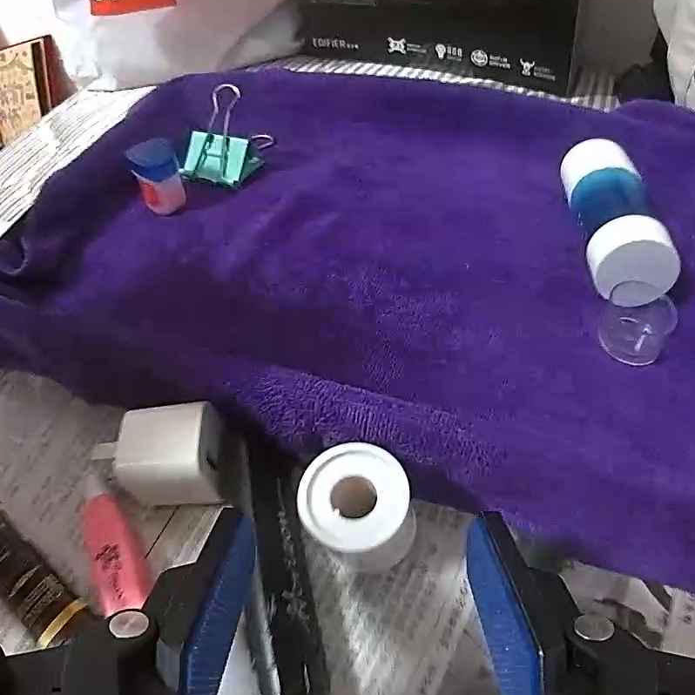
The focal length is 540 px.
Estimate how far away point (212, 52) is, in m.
0.352
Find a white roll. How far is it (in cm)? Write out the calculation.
Position in the image: (355, 491)
Edges: (300, 518), (410, 500)
Span in the image = √((410 - 300)² + (518 - 500)²) = 111 px
True span ≈ 2.8 cm
Depth = focal length · true span / span in the image = 540 · 2.8 / 111 = 13.6 cm
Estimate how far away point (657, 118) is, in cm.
22.7
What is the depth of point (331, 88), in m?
0.271
